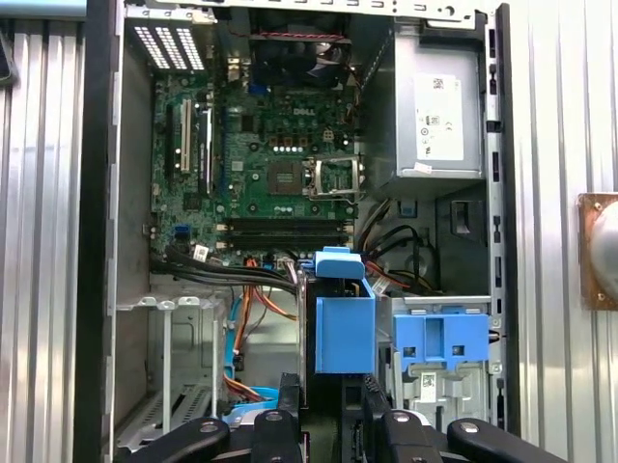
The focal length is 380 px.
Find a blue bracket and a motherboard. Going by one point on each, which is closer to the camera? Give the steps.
Blue bracket: at (451, 340), depth ≈ 31.7 cm
Motherboard: at (258, 171), depth ≈ 46.4 cm
Depths: 31.7 < 46.4
Closer: blue bracket
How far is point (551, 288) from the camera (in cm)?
50.7
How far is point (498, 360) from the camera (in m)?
0.32
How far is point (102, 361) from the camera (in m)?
0.29
